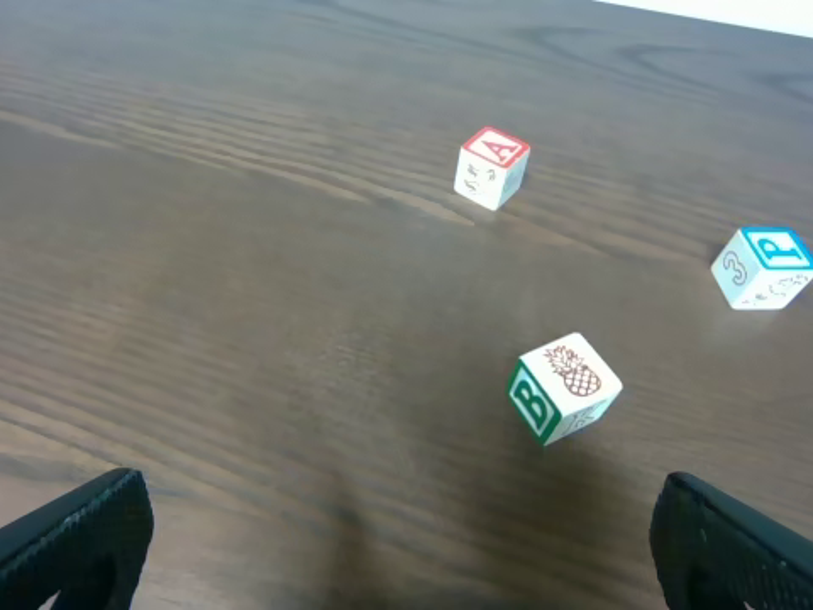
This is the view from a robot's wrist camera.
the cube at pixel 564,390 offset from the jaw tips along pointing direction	10.4 centimeters
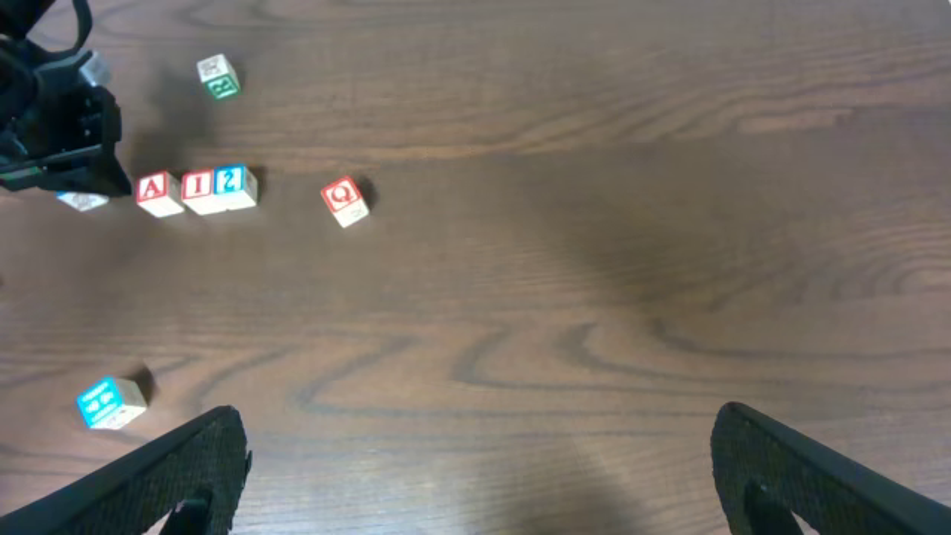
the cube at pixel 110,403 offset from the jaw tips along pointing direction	23.1 centimeters
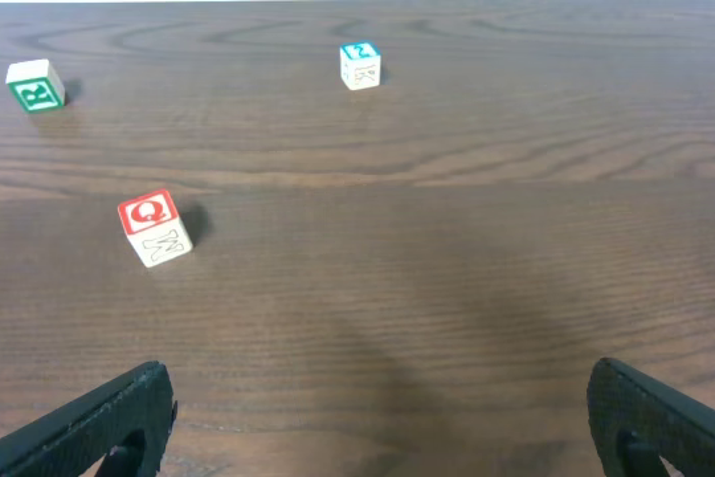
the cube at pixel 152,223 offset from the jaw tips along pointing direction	15.9 centimeters
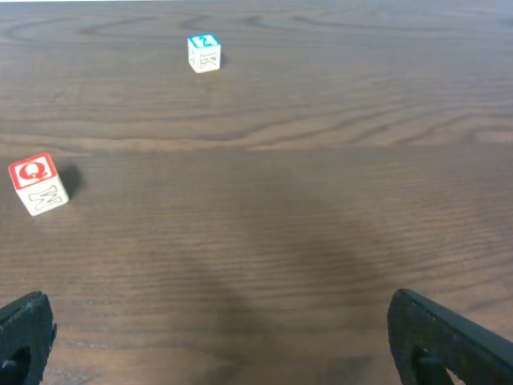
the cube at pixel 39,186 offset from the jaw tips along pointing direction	15.9 centimeters
